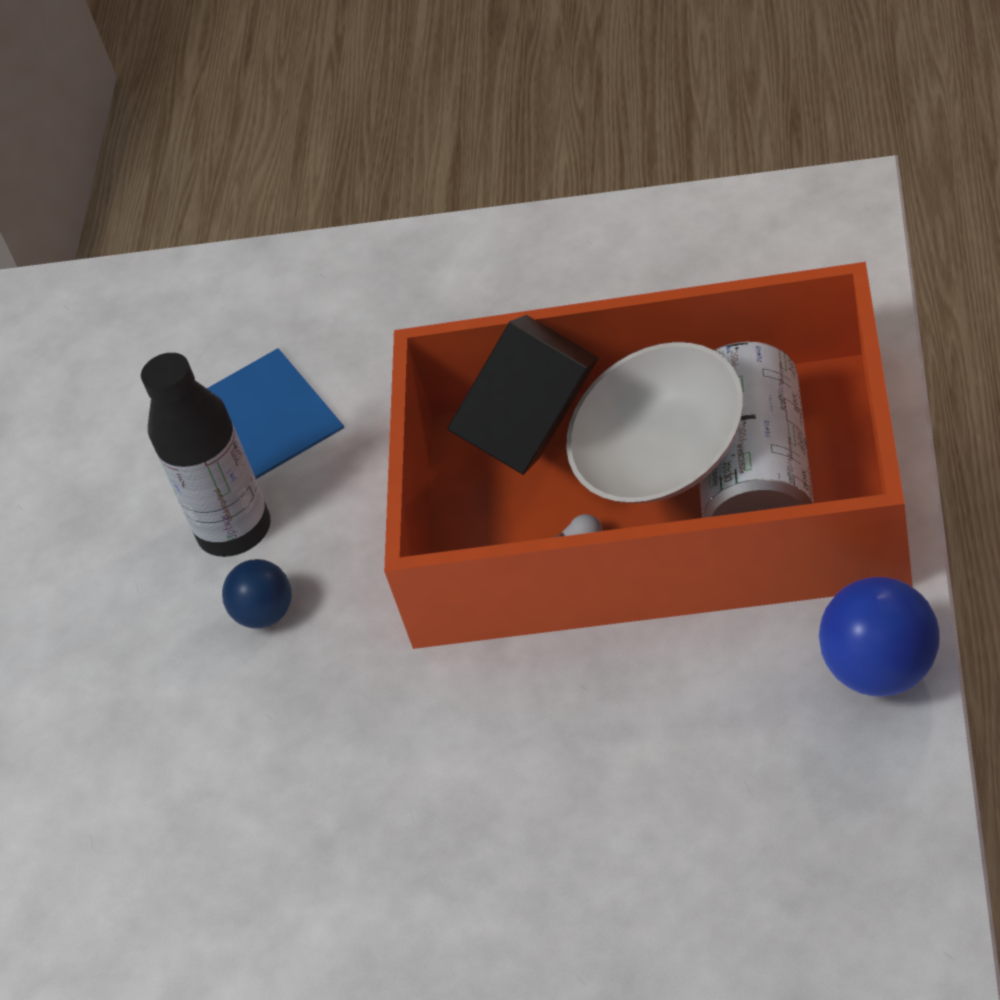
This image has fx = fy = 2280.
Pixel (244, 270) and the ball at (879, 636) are 2 ft apart.
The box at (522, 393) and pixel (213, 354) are 1 ft apart.
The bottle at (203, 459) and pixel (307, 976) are 1 ft apart.
